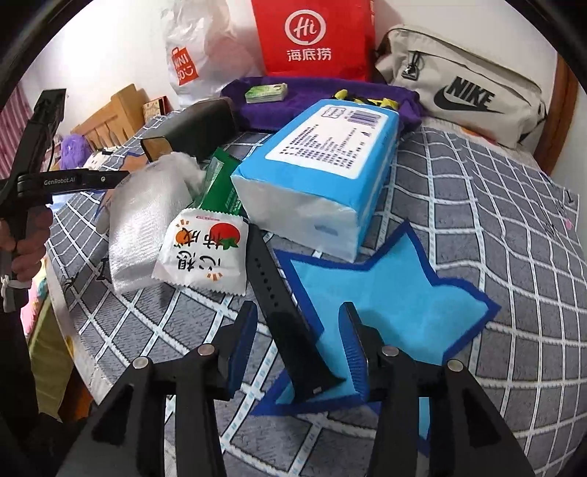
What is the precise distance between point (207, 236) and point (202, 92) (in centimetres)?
47.6

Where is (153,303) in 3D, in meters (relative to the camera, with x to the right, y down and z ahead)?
(-0.117, 0.043, 0.151)

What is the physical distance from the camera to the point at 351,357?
0.297 ft

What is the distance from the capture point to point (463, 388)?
4.9cm

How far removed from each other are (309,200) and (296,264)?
0.162 feet

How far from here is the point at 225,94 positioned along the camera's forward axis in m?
0.337

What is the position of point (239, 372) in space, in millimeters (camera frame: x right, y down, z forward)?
(-23, 48, 77)

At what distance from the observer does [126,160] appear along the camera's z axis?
0.325 m

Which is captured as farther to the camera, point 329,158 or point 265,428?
point 329,158

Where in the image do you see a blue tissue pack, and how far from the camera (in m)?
(323, 173), 0.128 m

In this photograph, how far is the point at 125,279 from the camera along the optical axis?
0.135m

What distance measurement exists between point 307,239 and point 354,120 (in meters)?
0.111

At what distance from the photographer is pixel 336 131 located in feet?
0.511

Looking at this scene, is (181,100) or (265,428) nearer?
(265,428)

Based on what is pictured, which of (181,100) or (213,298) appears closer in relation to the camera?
(213,298)

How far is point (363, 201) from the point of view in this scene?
0.121 meters

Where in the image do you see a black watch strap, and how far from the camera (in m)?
(283,312), 0.135 m

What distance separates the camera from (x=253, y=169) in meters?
0.139

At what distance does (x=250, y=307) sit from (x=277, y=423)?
6.8 cm
